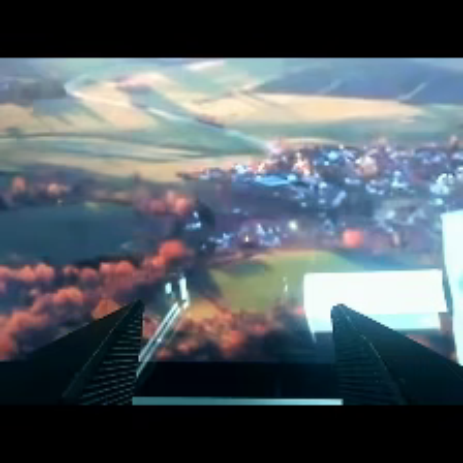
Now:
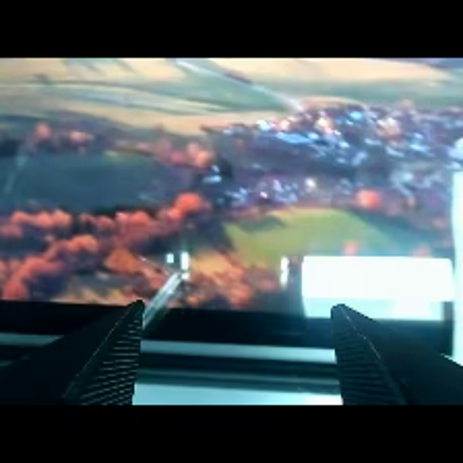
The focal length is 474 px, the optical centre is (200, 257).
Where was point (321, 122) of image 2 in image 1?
[298, 164]
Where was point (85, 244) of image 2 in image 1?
[71, 297]
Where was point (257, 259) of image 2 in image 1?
[243, 303]
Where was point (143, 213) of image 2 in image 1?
[127, 263]
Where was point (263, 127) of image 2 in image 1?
[240, 170]
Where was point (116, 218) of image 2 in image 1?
[100, 268]
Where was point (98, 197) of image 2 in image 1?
[78, 248]
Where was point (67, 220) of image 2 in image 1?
[50, 273]
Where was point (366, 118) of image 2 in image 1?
[344, 158]
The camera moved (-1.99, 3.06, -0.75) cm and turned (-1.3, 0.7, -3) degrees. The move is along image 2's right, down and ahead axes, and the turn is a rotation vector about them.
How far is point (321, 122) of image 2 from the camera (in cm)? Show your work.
Match in image 1: (298, 164)
Lens distortion: small
With the camera's turn undone = (298, 164) rotated by (1.3, -0.7, 3) degrees = (297, 158)
Parallax in y = 158 − 122 = 36 px
Pixels from centre = 158 − 257 = -99 px
Depth = (focal length × move down − pixels from centre × move ahead) ÷ parallax = (474 × 3.06 − (-99) × (-0.75)) ÷ 36 = (1450.44 − 74.25) ÷ 36 = 1376.19 ÷ 36 = 38.2 cm
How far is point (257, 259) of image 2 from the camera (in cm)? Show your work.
Match in image 1: (243, 303)
Lens distortion: small
With the camera's turn undone = (243, 303) rotated by (1.3, -0.7, 3) degrees = (235, 294)
Parallax in y = 294 − 259 = 35 px
Pixels from centre = 294 − 257 = 37 px
Depth = (focal length × move down − pixels from centre × move ahead) ÷ parallax = (474 × 3.06 − 37 × (-0.75)) ÷ 35 = (1450.44 − (-27.75)) ÷ 35 = 1478.19 ÷ 35 = 42.2 cm
